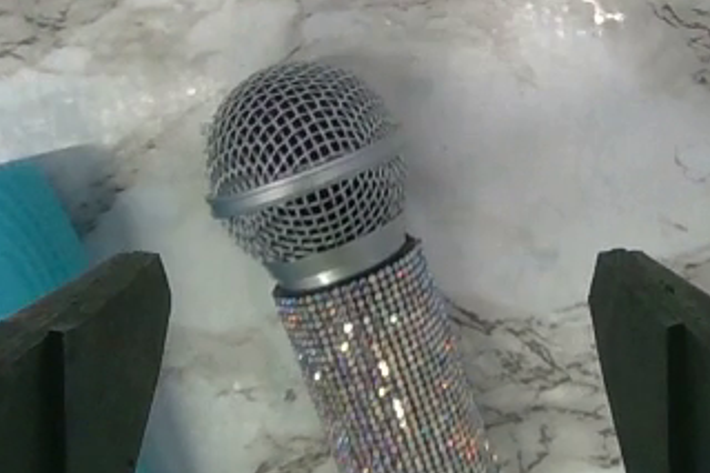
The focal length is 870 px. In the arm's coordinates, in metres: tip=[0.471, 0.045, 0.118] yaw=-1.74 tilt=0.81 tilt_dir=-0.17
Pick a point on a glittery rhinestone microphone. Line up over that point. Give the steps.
Glittery rhinestone microphone: at (302, 152)
Where the gripper would land: (389, 226)
Error right in the picture ≈ -0.019 m
Error up in the picture ≈ 0.018 m
Picture right, in the arm's axes = (cos(yaw), sin(yaw)) = (cos(-1.74), sin(-1.74)) = (-0.168, -0.986)
Picture up, in the arm's axes = (-sin(yaw), cos(yaw)) = (0.986, -0.168)
Move = error right × picture right + error up × picture up = -0.019 × (-0.168, -0.986) + 0.018 × (0.986, -0.168) = (0.021, 0.016) m
New position = tip + move = (0.471, 0.045) + (0.021, 0.016) = (0.492, 0.061) m
Distance to move = √(0.021² + 0.016²) = 0.026 m
Lined up before moving (within 0.02 m)? 0.026 ≥ 0.02, so no
